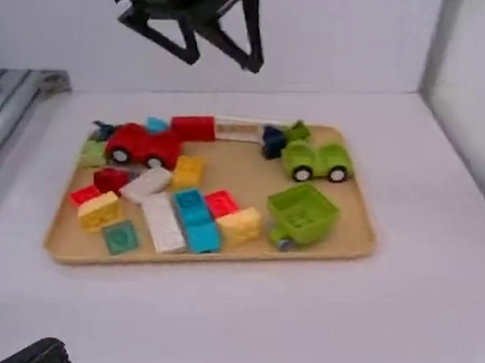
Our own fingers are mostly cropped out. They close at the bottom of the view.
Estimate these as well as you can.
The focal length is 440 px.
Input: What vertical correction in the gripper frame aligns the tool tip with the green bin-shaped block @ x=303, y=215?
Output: 17.4 cm down
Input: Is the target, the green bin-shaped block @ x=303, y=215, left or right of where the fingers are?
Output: Right
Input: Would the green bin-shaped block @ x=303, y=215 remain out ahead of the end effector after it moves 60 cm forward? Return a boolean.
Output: False
